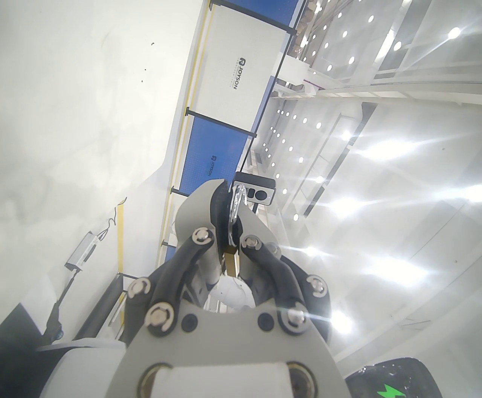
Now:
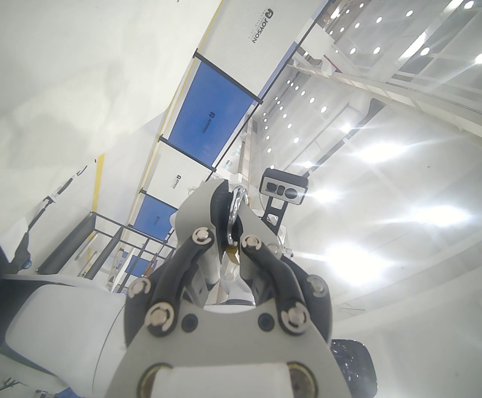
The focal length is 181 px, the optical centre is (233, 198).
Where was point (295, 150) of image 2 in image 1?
[303, 169]
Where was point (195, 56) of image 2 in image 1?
[188, 114]
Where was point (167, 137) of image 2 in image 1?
[178, 187]
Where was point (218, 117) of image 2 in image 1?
[220, 158]
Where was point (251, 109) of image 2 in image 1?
[248, 144]
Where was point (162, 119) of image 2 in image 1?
[171, 173]
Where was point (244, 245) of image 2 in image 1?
on the gripper
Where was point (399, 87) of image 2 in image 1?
[384, 84]
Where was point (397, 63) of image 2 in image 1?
[375, 65]
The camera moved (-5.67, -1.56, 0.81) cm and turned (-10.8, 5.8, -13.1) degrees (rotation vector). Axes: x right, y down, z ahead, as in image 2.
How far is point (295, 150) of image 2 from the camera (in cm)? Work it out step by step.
Match in image 1: (303, 169)
Lens distortion: small
With the camera's turn undone = (303, 169) rotated by (10.8, -5.8, 13.1) degrees = (294, 150)
Parallax in x = 294 − 295 = -1 px, too small to triangulate
Depth by eye ≈ 595.8 cm
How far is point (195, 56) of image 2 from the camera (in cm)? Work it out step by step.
Match in image 1: (188, 114)
Lens distortion: too large to triangulate
Depth by eye ≈ 240.9 cm
